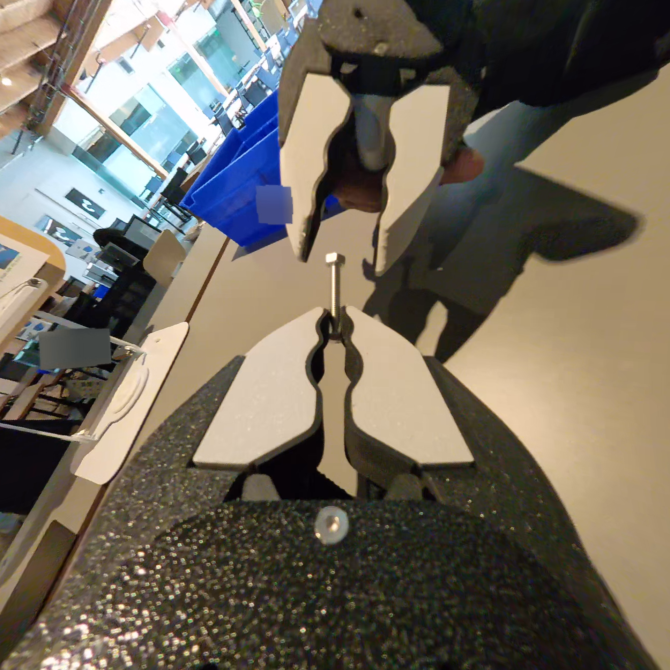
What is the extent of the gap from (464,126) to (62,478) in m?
0.614

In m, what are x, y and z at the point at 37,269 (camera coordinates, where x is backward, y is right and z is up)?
(-0.383, -0.405, 0.089)

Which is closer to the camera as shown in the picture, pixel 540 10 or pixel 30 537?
pixel 540 10

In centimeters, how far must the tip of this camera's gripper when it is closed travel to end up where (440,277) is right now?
10.6

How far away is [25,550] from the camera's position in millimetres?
360

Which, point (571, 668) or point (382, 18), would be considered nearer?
point (571, 668)

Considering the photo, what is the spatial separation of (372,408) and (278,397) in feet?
0.088

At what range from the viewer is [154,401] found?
36.7cm

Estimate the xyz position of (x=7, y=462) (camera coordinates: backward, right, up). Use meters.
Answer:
(-1.820, -2.123, -0.824)

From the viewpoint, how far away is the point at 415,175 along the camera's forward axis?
0.128 metres

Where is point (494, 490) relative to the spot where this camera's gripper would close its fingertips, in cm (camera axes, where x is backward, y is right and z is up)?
(8.4, 3.4, -4.3)

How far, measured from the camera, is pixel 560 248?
0.552 feet

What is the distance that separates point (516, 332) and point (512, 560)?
5.49 inches

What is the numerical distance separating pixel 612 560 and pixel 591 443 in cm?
4.1

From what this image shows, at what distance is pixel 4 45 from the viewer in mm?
4208

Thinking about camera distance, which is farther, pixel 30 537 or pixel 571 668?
pixel 30 537

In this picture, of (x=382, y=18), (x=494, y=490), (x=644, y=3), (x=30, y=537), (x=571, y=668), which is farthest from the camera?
(x=30, y=537)

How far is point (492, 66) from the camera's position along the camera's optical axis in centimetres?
20.4

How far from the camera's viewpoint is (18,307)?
0.356 meters

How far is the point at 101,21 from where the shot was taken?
14.321 feet

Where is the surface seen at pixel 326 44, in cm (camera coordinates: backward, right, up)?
(-13.8, -0.4, 14.3)

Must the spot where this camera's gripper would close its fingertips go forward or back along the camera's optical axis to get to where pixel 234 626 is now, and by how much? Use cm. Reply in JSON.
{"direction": "back", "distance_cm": 10.5}

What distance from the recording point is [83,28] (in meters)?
4.418

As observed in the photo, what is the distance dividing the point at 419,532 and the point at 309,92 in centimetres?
18.2

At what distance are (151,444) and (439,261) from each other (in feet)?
0.691

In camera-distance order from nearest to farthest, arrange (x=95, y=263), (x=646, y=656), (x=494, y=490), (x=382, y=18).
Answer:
(x=494, y=490) < (x=646, y=656) < (x=382, y=18) < (x=95, y=263)

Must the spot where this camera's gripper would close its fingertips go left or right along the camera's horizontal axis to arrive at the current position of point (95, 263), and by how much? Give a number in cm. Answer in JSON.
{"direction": "left", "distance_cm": 272.4}
